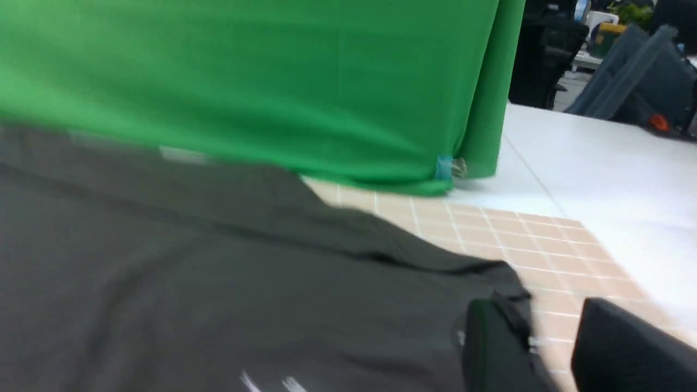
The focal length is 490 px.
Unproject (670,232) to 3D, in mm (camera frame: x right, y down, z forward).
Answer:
(407, 36, 647)

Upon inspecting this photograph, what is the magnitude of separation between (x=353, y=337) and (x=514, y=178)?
46.6 centimetres

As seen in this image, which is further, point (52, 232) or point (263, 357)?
point (52, 232)

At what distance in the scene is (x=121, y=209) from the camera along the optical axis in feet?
1.853

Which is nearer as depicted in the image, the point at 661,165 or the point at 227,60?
the point at 227,60

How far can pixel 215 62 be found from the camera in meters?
0.608

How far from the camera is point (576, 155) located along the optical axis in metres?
0.918

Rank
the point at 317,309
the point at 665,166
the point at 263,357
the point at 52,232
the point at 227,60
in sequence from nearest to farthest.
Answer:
the point at 263,357 → the point at 317,309 → the point at 52,232 → the point at 227,60 → the point at 665,166

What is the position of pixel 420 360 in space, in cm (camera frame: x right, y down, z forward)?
(4.9, 12.3, 39.2)

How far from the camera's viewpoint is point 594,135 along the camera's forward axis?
3.465 feet

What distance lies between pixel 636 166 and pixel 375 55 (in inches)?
22.49

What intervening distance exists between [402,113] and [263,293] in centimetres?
30.1

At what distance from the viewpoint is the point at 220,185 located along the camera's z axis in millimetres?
635

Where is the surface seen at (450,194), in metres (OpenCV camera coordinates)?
(0.129, -0.015, 0.694)

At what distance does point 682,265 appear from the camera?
1.859 ft

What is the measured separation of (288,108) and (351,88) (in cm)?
8.4

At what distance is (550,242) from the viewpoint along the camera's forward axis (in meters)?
0.590

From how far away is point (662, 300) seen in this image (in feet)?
1.630

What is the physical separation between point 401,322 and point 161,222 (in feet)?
0.959

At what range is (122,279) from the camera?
0.453 m

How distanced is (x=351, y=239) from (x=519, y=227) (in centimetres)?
22.0

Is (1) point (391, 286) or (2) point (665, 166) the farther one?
(2) point (665, 166)

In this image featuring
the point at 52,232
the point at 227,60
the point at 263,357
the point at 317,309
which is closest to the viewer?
the point at 263,357
